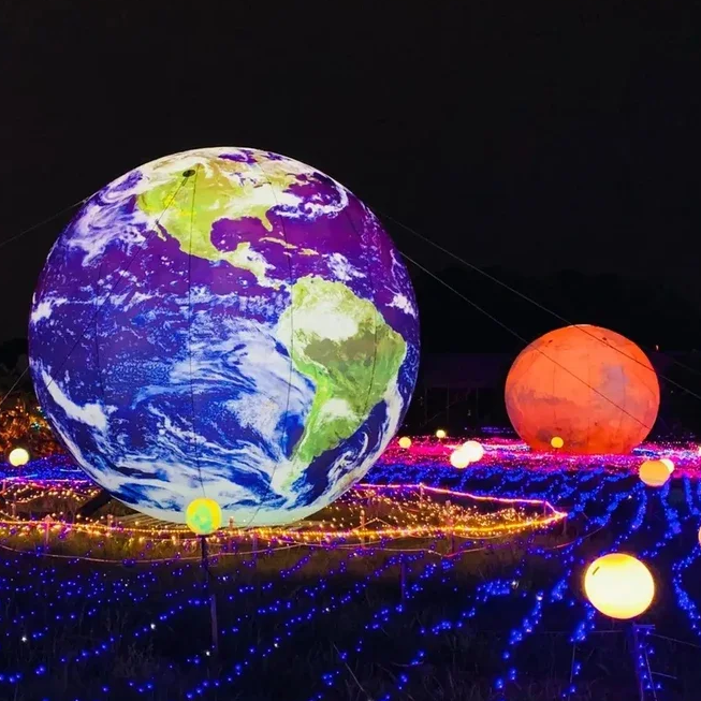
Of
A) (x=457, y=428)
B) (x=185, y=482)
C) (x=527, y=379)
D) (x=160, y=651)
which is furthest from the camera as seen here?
(x=457, y=428)

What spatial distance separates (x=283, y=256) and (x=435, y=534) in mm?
3825

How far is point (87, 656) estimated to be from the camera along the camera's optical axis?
6.57 metres

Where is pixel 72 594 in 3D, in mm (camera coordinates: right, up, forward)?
(-2190, -1919, 8126)

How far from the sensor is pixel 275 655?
6.75 metres

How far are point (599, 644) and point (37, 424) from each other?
1703 centimetres

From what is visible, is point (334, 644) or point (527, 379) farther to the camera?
point (527, 379)

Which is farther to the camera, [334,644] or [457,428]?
[457,428]

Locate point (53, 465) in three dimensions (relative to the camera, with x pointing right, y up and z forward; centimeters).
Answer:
(-532, -206, 1846)

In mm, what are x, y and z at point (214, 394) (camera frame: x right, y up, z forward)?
(-1053, -340, 7979)

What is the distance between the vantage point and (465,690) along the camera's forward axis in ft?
19.5

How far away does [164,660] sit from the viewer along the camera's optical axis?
6.58 m

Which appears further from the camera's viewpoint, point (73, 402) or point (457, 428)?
point (457, 428)

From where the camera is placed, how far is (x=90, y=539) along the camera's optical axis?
10.3 m

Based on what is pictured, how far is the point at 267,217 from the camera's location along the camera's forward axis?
8261 millimetres

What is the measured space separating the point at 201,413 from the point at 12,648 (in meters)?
2.19

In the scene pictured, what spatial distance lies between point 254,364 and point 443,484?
27.0 feet

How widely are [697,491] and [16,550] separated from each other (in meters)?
9.55

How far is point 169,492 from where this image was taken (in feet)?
27.8

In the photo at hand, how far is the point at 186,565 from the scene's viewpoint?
9.13 meters

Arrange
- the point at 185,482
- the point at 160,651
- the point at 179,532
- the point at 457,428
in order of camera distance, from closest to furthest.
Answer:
the point at 160,651 → the point at 185,482 → the point at 179,532 → the point at 457,428

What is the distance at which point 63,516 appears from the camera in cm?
1163

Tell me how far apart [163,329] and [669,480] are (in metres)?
10.2
